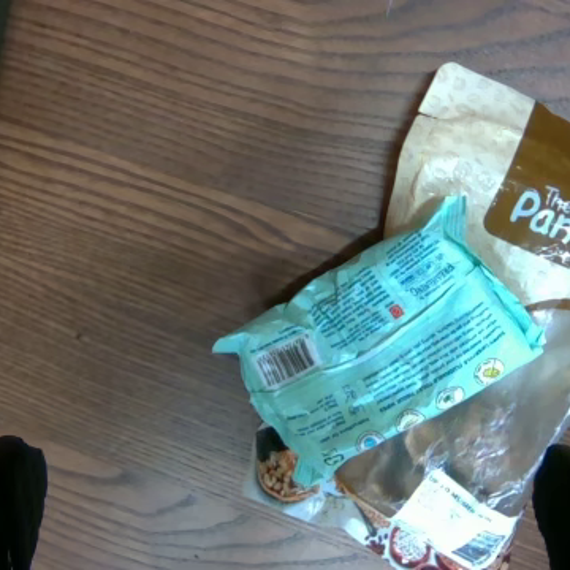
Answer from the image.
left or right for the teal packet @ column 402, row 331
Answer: right
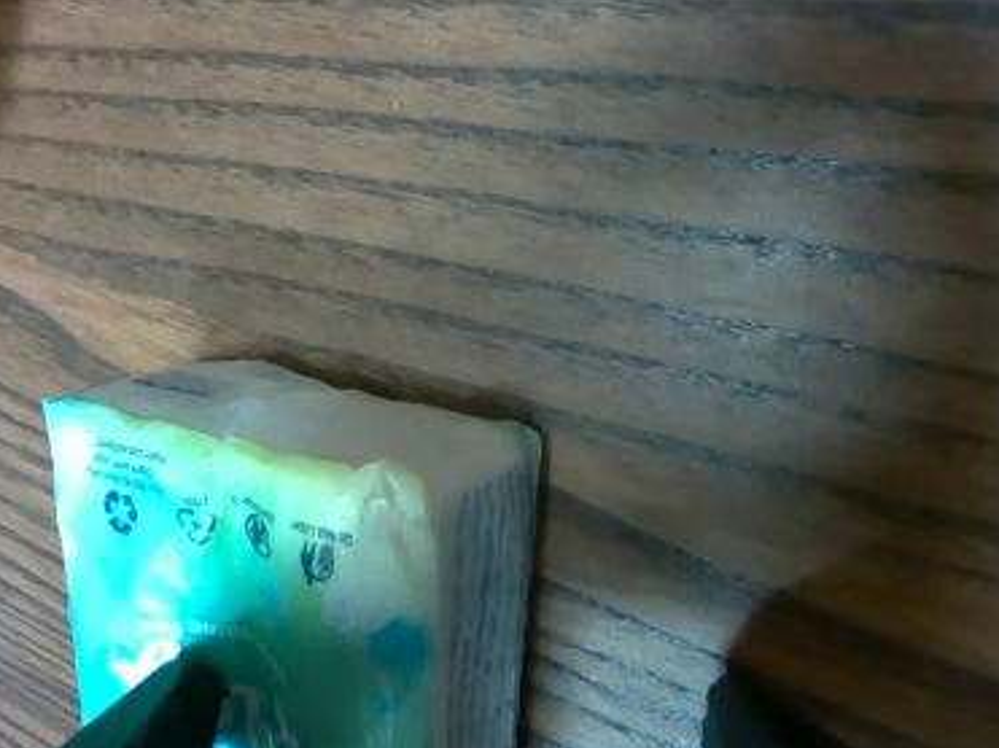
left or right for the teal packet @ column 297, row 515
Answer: left
